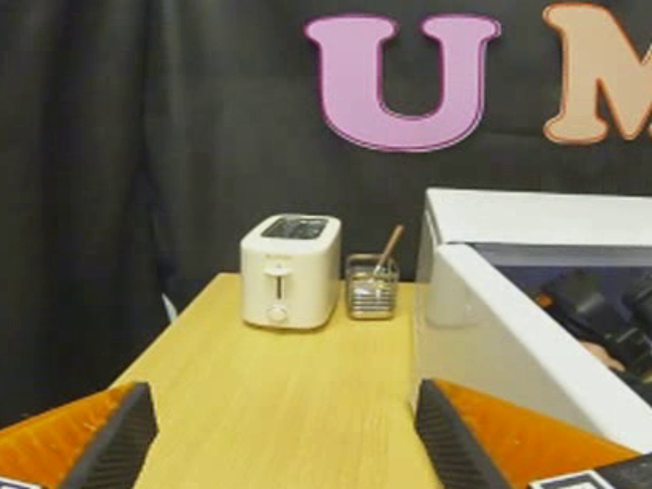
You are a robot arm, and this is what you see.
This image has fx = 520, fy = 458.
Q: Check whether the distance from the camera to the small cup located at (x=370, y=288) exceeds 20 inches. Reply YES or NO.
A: YES
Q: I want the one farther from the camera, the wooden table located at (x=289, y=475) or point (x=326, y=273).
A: point (x=326, y=273)
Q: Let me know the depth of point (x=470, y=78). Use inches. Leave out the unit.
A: 29.6
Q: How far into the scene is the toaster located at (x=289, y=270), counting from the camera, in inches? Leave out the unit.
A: 26.2
